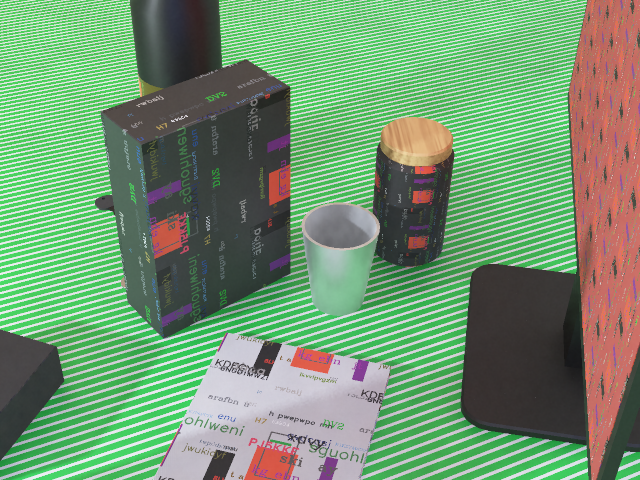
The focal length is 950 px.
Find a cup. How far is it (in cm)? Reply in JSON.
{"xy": [339, 266], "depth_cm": 87.4}
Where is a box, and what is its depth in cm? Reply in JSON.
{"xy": [201, 192], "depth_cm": 83.0}
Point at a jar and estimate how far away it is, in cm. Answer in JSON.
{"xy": [412, 190], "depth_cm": 91.7}
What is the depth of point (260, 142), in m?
0.847
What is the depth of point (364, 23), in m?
1.434
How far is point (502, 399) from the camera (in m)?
0.830
